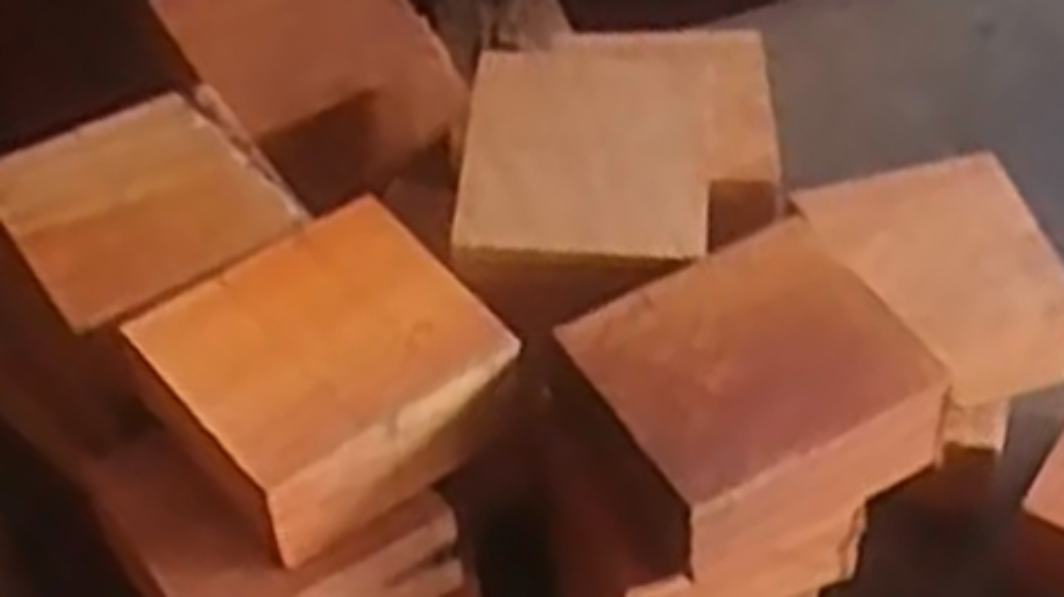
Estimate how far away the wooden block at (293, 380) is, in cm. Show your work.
Endpoints: (194, 464), (474, 294)
Physical size ≈ 6.8 cm
Size in the image = √((474 - 194)² + (464 - 294)²) = 328 px
Focal length ≈ 1800 px
Distance = focal length · physical size / size in the image = 1800 · 6.8 / 328 = 37.3 cm
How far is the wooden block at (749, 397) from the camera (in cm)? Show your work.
Endpoints: (631, 496), (928, 347)
Physical size ≈ 6.9 cm
Size in the image = √((928 - 631)² + (496 - 347)²) = 332 px
Distance = focal length · physical size / size in the image = 1800 · 6.9 / 332 = 37.4 cm
